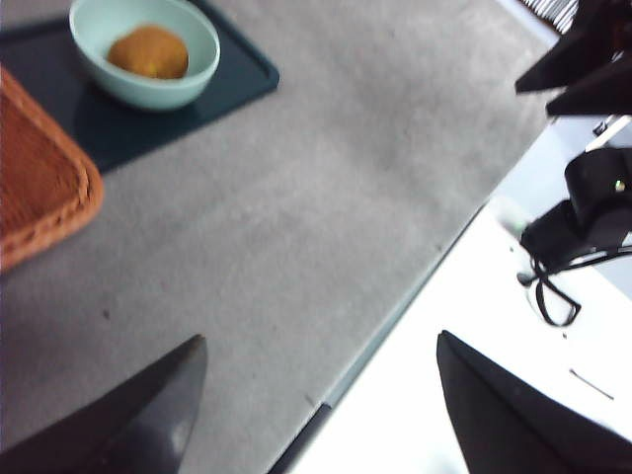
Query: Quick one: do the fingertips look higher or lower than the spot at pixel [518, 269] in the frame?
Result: lower
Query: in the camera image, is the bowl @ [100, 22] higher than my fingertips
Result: yes
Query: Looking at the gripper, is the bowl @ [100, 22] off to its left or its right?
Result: left
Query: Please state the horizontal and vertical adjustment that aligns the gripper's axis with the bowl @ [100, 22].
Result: left by 0.200m, then up by 0.111m
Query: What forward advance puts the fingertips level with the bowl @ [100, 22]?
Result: approximately 0.339m
